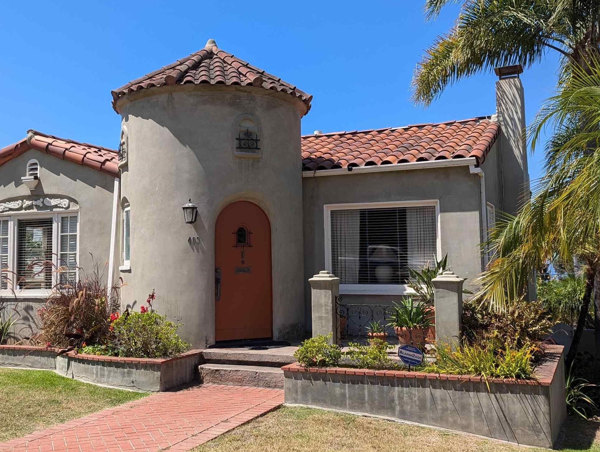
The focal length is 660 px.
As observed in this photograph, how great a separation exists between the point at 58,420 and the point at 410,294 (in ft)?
22.0

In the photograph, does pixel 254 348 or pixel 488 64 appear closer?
pixel 254 348

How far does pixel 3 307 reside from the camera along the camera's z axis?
576 inches

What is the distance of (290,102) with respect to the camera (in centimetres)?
1296

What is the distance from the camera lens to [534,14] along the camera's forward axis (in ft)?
44.7

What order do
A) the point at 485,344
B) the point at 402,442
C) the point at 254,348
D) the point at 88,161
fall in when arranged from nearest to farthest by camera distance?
1. the point at 402,442
2. the point at 485,344
3. the point at 254,348
4. the point at 88,161

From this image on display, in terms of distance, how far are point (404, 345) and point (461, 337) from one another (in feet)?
2.78

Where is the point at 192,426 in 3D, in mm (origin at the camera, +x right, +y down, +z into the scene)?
(-1393, 2574, 8604)

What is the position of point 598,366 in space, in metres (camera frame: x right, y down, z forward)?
(5.67, 2.65, 12.88)

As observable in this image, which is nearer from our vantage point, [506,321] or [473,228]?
[506,321]

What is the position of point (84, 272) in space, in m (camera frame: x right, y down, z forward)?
(-4.58, 0.99, 14.00)

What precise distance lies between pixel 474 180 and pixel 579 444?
16.9 feet

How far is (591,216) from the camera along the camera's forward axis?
259 inches

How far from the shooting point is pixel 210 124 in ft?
39.3

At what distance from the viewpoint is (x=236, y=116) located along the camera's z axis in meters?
12.2

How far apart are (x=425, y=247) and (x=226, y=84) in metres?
4.95

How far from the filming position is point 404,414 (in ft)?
29.9

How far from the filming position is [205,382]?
441 inches

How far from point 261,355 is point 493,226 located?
18.1 feet

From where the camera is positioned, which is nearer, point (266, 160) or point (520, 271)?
point (520, 271)

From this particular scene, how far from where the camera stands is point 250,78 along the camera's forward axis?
12372 mm

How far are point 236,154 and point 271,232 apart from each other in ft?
5.33

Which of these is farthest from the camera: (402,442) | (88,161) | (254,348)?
(88,161)
